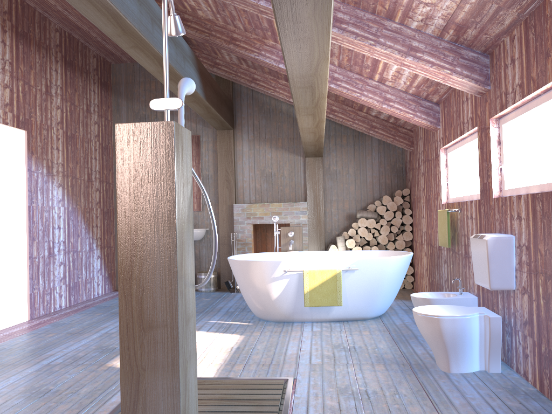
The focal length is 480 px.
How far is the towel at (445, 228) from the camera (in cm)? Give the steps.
Edges: (443, 209), (444, 247)
Actual span ≈ 36.5 cm
Span in the image = sqrt((444 - 443)^2 + (247 - 209)^2) = 38 px
Distance = focal length * actual span / span in the image = 480 * 36.5 / 38 = 461.1 cm
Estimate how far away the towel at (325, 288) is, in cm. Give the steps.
Edges: (303, 288), (341, 288)
Actual span ≈ 36.6 cm
Span in the image = 341 - 303 = 38 px
Distance = focal length * actual span / span in the image = 480 * 36.6 / 38 = 462.3 cm
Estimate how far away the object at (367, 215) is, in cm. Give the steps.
Edges: (356, 214), (378, 215)
Actual span ≈ 31.5 cm
Span in the image = sqrt((378 - 356)^2 + (215 - 214)^2) = 22 px
Distance = focal length * actual span / span in the image = 480 * 31.5 / 22 = 687.3 cm
